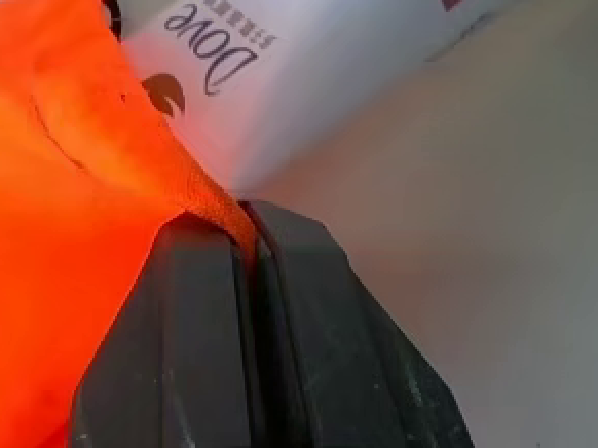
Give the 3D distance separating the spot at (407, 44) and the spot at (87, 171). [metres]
0.06 m
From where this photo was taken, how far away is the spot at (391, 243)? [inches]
6 in
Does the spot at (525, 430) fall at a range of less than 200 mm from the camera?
yes
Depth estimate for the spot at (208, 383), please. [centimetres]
7 cm
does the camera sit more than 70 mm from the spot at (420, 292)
yes
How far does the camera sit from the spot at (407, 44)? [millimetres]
140 mm
